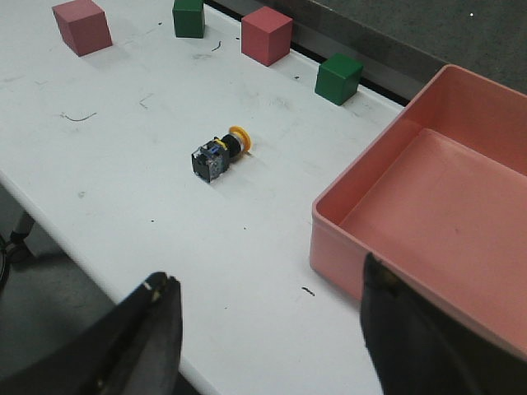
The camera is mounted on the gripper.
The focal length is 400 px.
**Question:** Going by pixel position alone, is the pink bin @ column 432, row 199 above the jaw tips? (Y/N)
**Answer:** Y

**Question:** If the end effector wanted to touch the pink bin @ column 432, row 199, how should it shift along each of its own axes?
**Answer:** right: 207mm, down: 120mm and forward: 372mm

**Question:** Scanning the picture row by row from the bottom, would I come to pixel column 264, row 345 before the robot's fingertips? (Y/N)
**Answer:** Y

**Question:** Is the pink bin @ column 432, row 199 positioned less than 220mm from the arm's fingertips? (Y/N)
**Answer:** N

